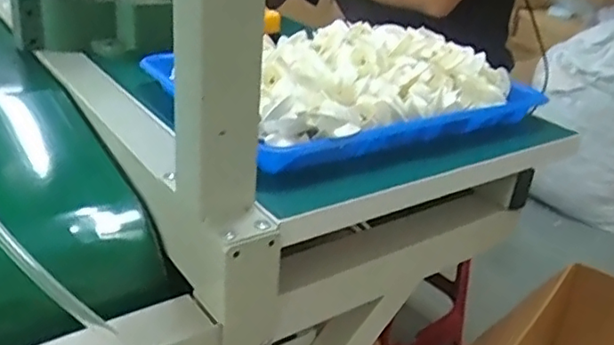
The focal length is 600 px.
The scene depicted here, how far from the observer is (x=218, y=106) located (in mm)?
348

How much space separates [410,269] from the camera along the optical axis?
0.487 m

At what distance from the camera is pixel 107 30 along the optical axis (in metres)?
0.683

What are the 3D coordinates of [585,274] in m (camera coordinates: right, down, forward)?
(0.477, 0.175, 1.029)

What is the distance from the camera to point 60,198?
47.2 centimetres

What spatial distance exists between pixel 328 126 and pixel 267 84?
8.7cm

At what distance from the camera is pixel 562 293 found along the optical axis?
3.484 feet

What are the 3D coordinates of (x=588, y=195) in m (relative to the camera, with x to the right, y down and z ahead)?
(0.898, 0.072, 1.912)

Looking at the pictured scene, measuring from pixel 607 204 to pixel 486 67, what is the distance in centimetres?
151.7

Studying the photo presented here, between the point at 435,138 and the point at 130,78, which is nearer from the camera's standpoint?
the point at 435,138

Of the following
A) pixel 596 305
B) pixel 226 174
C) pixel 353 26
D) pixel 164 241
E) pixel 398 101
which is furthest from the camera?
pixel 596 305

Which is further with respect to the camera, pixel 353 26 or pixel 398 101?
pixel 353 26

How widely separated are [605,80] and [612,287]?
1021mm

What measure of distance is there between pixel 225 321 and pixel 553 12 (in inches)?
91.58

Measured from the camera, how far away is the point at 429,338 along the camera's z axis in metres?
1.200

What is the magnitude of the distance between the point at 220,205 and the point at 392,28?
0.380 m

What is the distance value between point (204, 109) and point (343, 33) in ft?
1.084

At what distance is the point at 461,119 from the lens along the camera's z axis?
0.518 m

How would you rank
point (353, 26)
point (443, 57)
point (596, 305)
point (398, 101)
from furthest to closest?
point (596, 305)
point (353, 26)
point (443, 57)
point (398, 101)

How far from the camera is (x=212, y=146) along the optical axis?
1.188 ft

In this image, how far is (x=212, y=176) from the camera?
14.67 inches

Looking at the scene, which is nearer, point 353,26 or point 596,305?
point 353,26

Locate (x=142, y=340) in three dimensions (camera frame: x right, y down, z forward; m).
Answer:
(-0.100, 0.102, 0.367)
